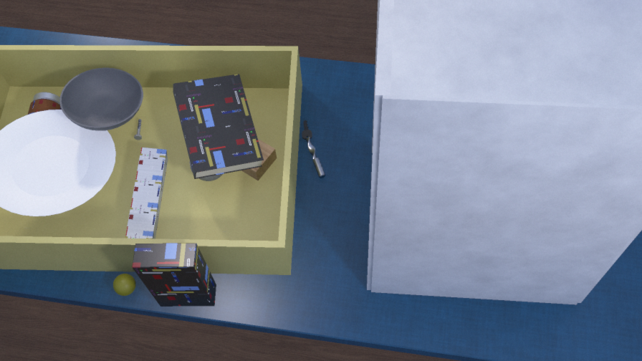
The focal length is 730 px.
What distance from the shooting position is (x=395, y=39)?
0.764m

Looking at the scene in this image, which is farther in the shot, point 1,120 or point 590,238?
point 1,120

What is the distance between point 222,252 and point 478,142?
0.531m

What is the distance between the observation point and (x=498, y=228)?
3.191 ft

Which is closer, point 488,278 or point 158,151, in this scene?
point 488,278

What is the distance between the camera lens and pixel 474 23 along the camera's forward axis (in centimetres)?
77.0

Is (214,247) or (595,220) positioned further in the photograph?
(214,247)

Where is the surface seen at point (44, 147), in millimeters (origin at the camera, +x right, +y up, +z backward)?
(-502, 59, -1321)

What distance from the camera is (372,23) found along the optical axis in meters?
2.479

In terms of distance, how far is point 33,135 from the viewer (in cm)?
133.1

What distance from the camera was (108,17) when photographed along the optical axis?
253.9 cm

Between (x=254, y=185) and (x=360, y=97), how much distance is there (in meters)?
0.278

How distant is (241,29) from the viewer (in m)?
2.490

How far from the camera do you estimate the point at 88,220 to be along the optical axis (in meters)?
1.315

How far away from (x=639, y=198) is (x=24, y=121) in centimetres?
104.2

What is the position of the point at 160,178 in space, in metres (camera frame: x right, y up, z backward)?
(-0.288, 0.003, -1.307)

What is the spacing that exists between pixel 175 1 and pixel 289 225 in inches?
62.68
